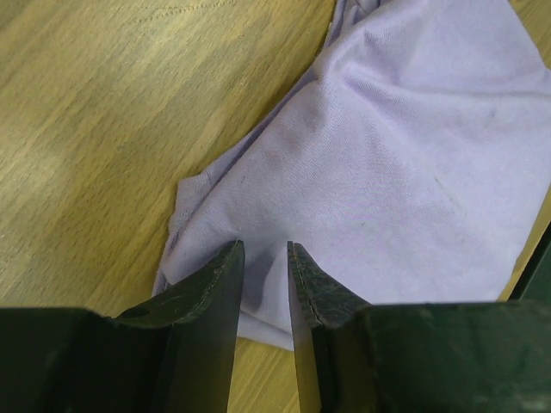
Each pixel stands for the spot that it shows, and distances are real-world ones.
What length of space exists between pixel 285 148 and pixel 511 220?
0.541 feet

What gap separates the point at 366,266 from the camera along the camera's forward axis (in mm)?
178

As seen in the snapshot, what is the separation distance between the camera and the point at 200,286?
3.67 inches

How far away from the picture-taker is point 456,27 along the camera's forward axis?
177 mm

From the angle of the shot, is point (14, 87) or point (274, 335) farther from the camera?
point (274, 335)

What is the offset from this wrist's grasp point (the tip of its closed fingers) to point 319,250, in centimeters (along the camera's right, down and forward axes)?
(2.6, 0.3, 1.5)

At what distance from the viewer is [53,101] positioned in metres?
0.126

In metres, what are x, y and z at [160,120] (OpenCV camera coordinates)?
(-0.051, -0.039, 0.145)

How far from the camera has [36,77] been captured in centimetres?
12.3

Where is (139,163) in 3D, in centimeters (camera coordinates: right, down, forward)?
(-5.9, -2.1, 14.4)

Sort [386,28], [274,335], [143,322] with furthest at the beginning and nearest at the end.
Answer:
1. [274,335]
2. [386,28]
3. [143,322]

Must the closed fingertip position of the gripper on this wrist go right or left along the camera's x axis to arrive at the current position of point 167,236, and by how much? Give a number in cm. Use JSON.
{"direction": "left", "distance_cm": 4.5}

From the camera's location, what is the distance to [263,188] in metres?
0.144

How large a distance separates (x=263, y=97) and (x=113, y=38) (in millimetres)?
68

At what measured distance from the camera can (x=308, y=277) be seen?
9.9 cm

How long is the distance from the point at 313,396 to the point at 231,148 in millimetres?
117

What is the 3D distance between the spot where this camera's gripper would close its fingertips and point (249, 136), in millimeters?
53

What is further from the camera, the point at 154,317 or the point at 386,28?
the point at 386,28

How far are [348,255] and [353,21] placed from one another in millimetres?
120

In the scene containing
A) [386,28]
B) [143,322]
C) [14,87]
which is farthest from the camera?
[386,28]

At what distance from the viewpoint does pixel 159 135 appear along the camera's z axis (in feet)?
0.477

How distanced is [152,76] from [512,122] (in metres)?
0.201

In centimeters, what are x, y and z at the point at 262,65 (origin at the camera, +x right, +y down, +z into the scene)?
(-0.8, -7.0, 16.2)

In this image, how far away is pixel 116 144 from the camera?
0.139 m

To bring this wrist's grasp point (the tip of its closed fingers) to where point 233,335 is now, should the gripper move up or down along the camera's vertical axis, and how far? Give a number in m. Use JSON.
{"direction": "down", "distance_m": 0.028}

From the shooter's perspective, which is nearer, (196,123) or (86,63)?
(86,63)

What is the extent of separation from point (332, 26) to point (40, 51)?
0.434 feet
